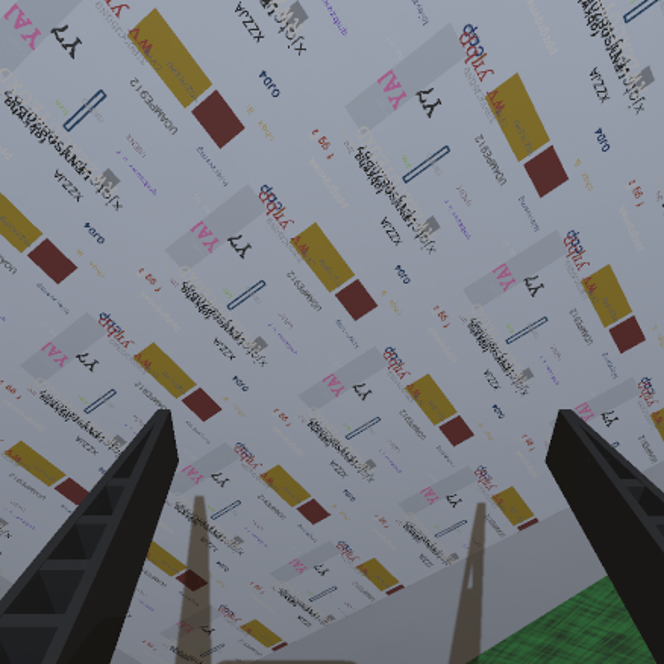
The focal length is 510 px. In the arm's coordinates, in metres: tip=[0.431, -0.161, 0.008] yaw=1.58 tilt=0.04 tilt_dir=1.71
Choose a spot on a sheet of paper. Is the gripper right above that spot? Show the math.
Sheet of paper: at (305, 266)
Going straight down, the gripper lands at: (349, 361)
Error right in the image: about -0.013 m
Error up in the image: about 0.028 m
Image right, in the arm's axes = (cos(yaw), sin(yaw)) = (cos(1.58), sin(1.58)) = (-0.009, 1.000)
Image up, in the arm's axes = (-sin(yaw), cos(yaw)) = (-1.000, -0.009)
Move = error right * image right + error up * image up = -0.013 * (-0.009, 1.000) + 0.028 * (-1.000, -0.009) = (-0.028, -0.013) m
Target = tip + move = (0.431, -0.161) + (-0.028, -0.013) = (0.403, -0.174) m
Distance to move = sqrt((-0.028)^2 + (-0.013)^2) = 0.031 m
Lined up (within 0.02 m)? 0.031 >= 0.02, so no
